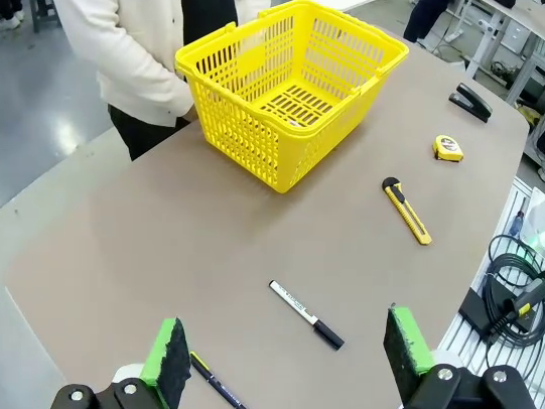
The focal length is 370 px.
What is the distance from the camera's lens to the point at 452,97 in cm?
83.2

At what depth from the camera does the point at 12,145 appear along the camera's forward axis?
5.831 feet

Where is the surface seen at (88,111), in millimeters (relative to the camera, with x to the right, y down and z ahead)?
(-1122, -570, 1976)

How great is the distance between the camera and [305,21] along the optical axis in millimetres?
684

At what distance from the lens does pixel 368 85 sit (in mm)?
523

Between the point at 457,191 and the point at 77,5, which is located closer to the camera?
the point at 77,5

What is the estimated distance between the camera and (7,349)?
44.59 inches

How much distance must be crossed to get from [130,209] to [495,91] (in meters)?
3.038

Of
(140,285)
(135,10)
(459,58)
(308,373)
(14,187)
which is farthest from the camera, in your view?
(459,58)

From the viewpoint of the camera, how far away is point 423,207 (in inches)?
25.06

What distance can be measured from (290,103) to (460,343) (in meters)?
0.614

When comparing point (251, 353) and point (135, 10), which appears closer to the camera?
point (251, 353)

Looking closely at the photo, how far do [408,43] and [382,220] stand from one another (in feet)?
2.249

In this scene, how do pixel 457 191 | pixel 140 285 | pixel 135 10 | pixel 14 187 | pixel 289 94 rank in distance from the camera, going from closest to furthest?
pixel 140 285, pixel 135 10, pixel 457 191, pixel 289 94, pixel 14 187

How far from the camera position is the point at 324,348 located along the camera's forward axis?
18.84 inches

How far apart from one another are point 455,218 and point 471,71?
2054mm

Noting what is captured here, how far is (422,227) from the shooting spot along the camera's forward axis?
23.55 inches

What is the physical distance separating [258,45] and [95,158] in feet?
4.599

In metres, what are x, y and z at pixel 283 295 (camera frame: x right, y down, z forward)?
(0.016, 0.131, 0.512)

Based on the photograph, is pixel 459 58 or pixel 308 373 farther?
pixel 459 58

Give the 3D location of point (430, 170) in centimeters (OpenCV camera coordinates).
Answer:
(32.1, -6.9, 69.1)

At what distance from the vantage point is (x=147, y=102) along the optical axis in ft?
2.252

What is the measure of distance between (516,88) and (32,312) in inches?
101.72
